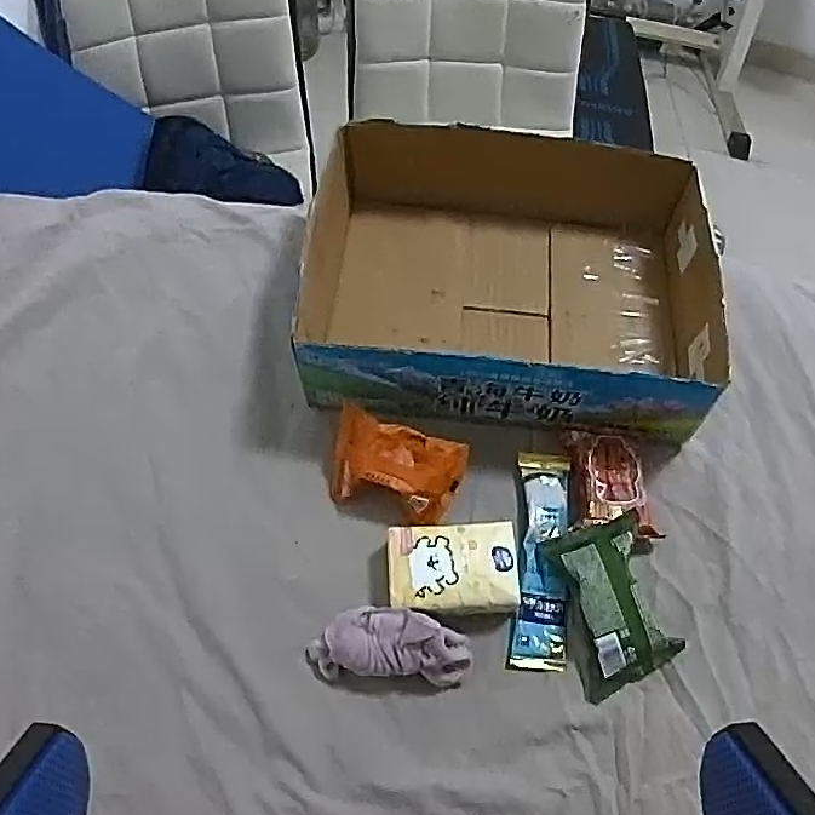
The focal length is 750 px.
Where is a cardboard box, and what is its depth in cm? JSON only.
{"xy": [478, 274], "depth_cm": 63.5}
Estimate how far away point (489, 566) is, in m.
0.489
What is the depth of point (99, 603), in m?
0.515
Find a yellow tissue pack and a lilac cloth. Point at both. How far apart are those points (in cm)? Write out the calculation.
Yellow tissue pack: pixel (458, 568), depth: about 48.9 cm
Lilac cloth: pixel (363, 640), depth: about 47.5 cm
Difference in the image plane: about 7.6 cm
Depth difference = 48.9 - 47.5 = 1.4 cm
Straight-line distance = sqrt(difference in the image plane^2 + depth difference^2) = sqrt(7.6^2 + 1.4^2) = 7.7 cm
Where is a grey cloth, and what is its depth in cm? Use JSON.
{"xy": [55, 481], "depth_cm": 55.6}
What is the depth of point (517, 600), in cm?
48.5
